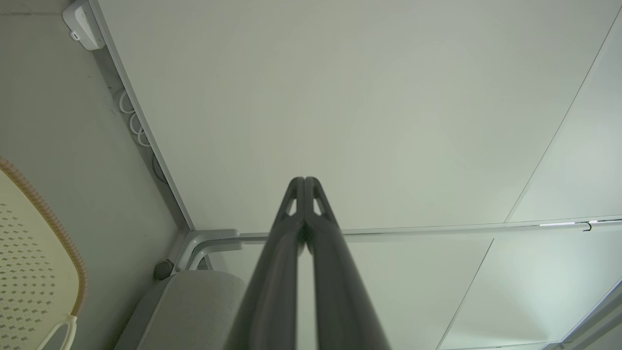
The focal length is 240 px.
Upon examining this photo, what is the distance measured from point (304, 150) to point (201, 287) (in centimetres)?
47.0

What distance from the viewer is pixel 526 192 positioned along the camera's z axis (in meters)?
0.789

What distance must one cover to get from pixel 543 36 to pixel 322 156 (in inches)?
24.00

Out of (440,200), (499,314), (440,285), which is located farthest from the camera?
(499,314)

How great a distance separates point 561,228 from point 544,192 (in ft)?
0.760

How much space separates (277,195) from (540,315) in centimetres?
165.4

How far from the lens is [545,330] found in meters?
1.358

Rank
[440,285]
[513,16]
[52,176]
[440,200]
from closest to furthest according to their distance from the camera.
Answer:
[52,176] → [513,16] → [440,200] → [440,285]

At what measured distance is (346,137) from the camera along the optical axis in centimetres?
67.8

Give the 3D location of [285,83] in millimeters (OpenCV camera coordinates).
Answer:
(-57, -207, 593)

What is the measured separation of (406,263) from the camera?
1005 mm

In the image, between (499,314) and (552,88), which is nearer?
(552,88)

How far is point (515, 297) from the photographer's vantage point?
1.132 metres

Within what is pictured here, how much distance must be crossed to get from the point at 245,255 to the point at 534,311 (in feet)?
5.140

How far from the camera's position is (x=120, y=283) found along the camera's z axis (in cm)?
61.8

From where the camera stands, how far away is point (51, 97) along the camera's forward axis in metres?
0.462

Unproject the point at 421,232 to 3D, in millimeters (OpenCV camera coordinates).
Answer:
(422, 248, 895)

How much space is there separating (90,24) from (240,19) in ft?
1.140

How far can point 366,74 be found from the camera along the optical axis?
1.909 ft

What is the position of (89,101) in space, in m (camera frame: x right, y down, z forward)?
(-0.528, -0.158, 0.556)

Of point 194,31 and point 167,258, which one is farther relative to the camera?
point 167,258

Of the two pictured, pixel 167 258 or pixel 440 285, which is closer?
pixel 167 258

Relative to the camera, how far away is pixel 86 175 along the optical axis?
0.540 m
